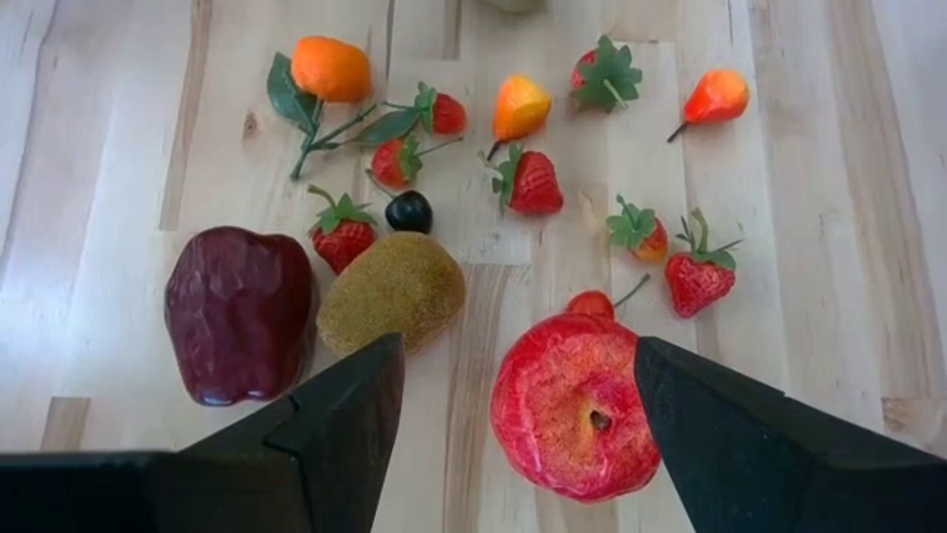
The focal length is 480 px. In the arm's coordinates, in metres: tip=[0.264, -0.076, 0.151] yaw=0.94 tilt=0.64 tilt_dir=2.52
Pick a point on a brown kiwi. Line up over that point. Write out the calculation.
Brown kiwi: at (392, 289)
Where the gripper would land: (505, 382)
Error right in the picture ≈ -0.048 m
Error up in the picture ≈ 0.040 m
Picture right, in the arm's axes = (cos(yaw), sin(yaw)) = (cos(0.94), sin(0.94)) = (0.590, 0.808)
Picture up, in the arm's axes = (-sin(yaw), cos(yaw)) = (-0.808, 0.590)
Move = error right · picture right + error up · picture up = -0.048 · (0.590, 0.808) + 0.040 · (-0.808, 0.590) = (-0.061, -0.015) m
Target = tip + move = (0.264, -0.076) + (-0.061, -0.015) = (0.203, -0.091) m
Distance to move = √((-0.061)² + (-0.015)²) = 0.063 m
Lined up before moving (within 0.02 m)? 0.063 ≥ 0.02, so no
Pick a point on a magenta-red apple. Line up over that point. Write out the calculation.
Magenta-red apple: at (573, 403)
Where the gripper would land: (505, 382)
Error right in the picture ≈ 0.026 m
Error up in the picture ≈ -0.008 m
Picture right, in the arm's axes = (cos(yaw), sin(yaw)) = (cos(0.94), sin(0.94)) = (0.590, 0.808)
Picture up, in the arm's axes = (-sin(yaw), cos(yaw)) = (-0.808, 0.590)
Move = error right · picture right + error up · picture up = 0.026 · (0.590, 0.808) + (-0.008) · (-0.808, 0.590) = (0.022, 0.016) m
Target = tip + move = (0.264, -0.076) + (0.022, 0.016) = (0.286, -0.060) m
Distance to move = √(0.022² + 0.016²) = 0.027 m
Lined up before moving (within 0.02 m)? 0.027 ≥ 0.02, so no
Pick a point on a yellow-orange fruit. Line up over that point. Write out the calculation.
Yellow-orange fruit: at (521, 104)
Where the gripper would land: (505, 382)
Error right in the picture ≈ 0.013 m
Error up in the picture ≈ 0.147 m
Picture right, in the arm's axes = (cos(yaw), sin(yaw)) = (cos(0.94), sin(0.94)) = (0.590, 0.808)
Picture up, in the arm's axes = (-sin(yaw), cos(yaw)) = (-0.808, 0.590)
Move = error right · picture right + error up · picture up = 0.013 · (0.590, 0.808) + 0.147 · (-0.808, 0.590) = (-0.111, 0.097) m
Target = tip + move = (0.264, -0.076) + (-0.111, 0.097) = (0.153, 0.021) m
Distance to move = √((-0.111)² + 0.097²) = 0.147 m
Lined up before moving (within 0.02 m)? 0.147 ≥ 0.02, so no
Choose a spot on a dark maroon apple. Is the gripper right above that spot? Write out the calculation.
Dark maroon apple: at (238, 313)
Where the gripper would land: (505, 382)
Error right in the picture ≈ -0.115 m
Error up in the picture ≈ 0.030 m
Picture right, in the arm's axes = (cos(yaw), sin(yaw)) = (cos(0.94), sin(0.94)) = (0.590, 0.808)
Picture up, in the arm's axes = (-sin(yaw), cos(yaw)) = (-0.808, 0.590)
Move = error right · picture right + error up · picture up = -0.115 · (0.590, 0.808) + 0.030 · (-0.808, 0.590) = (-0.092, -0.075) m
Target = tip + move = (0.264, -0.076) + (-0.092, -0.075) = (0.172, -0.151) m
Distance to move = √((-0.092)² + (-0.075)²) = 0.119 m
Lined up (within 0.02 m)? 0.119 ≥ 0.02, so no
